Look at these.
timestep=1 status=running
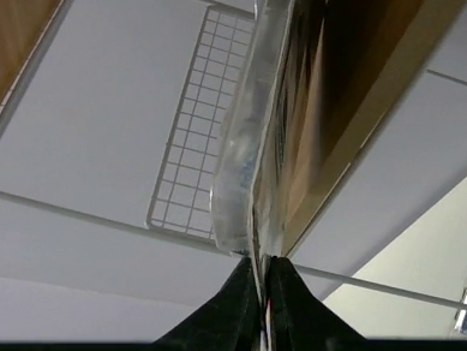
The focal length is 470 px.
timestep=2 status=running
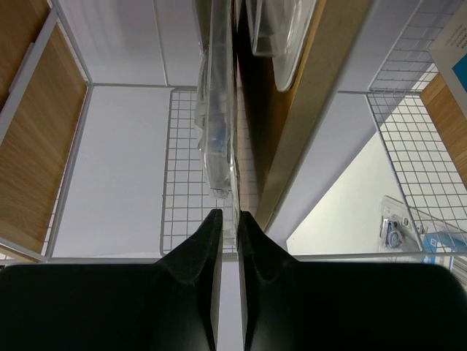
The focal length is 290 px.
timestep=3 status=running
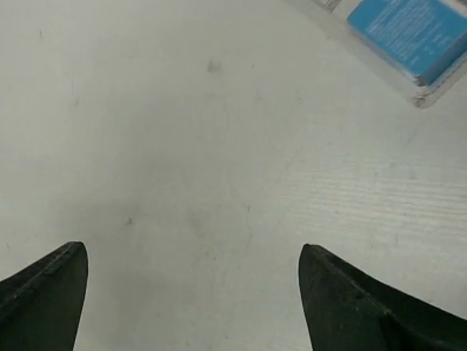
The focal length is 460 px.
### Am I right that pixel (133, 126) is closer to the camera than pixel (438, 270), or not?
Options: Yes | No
No

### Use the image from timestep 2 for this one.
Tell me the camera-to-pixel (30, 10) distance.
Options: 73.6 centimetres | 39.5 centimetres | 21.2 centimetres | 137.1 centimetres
21.2 centimetres

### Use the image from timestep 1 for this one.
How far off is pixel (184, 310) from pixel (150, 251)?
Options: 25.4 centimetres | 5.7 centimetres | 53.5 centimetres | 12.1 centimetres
25.4 centimetres

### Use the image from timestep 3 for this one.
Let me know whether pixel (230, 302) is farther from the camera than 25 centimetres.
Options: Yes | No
Yes

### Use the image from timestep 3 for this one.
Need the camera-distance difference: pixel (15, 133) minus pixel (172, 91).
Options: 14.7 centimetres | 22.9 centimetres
14.7 centimetres

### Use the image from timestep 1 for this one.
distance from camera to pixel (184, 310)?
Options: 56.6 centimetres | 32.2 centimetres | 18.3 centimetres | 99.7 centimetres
99.7 centimetres

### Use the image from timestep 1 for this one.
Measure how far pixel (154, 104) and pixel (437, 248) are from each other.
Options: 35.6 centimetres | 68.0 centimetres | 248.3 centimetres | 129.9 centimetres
35.6 centimetres

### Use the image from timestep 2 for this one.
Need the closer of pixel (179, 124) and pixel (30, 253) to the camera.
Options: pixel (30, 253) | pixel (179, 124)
pixel (30, 253)

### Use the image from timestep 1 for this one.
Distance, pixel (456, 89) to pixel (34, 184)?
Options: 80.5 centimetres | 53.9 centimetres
53.9 centimetres

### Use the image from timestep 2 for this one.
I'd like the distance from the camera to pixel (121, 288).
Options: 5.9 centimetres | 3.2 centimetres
3.2 centimetres

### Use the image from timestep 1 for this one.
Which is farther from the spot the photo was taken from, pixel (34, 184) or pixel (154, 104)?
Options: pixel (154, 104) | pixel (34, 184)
pixel (34, 184)

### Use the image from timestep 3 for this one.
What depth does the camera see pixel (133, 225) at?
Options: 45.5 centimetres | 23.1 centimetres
45.5 centimetres

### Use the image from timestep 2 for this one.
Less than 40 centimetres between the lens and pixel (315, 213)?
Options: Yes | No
No

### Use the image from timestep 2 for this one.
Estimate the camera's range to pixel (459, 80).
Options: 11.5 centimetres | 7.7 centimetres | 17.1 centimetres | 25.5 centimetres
25.5 centimetres

